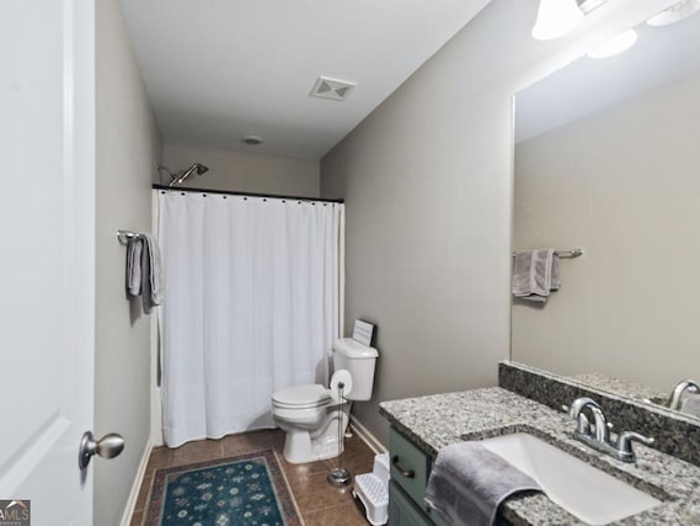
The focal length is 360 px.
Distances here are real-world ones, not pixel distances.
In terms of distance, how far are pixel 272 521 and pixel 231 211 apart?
2.08 m

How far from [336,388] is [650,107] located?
2.09m

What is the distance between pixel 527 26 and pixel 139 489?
2.98m

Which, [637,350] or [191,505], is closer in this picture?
[637,350]

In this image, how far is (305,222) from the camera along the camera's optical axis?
306 cm

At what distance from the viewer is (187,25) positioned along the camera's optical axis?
1714 millimetres

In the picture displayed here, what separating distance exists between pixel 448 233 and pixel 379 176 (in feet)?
2.92

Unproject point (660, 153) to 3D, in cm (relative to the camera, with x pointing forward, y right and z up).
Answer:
(100, 86, 30)

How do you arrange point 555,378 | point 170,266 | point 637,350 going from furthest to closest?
point 170,266, point 555,378, point 637,350

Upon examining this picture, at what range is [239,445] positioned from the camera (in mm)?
2619

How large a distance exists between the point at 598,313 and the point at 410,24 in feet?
4.92

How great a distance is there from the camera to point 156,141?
2.86 metres

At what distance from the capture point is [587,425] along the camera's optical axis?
101 centimetres

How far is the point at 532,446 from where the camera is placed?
108 cm

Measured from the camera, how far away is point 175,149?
3.32 meters

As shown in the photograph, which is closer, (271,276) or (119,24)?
(119,24)

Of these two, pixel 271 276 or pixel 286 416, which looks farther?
pixel 271 276

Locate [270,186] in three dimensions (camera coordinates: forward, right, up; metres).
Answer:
(3.67, -0.83, 0.79)

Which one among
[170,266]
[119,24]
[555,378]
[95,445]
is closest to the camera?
[95,445]

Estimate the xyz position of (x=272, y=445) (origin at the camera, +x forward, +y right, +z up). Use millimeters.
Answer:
(2612, -570, -1334)

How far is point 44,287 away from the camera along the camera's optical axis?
1.90 ft

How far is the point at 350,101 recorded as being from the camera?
2.48m

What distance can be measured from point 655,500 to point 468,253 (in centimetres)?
107
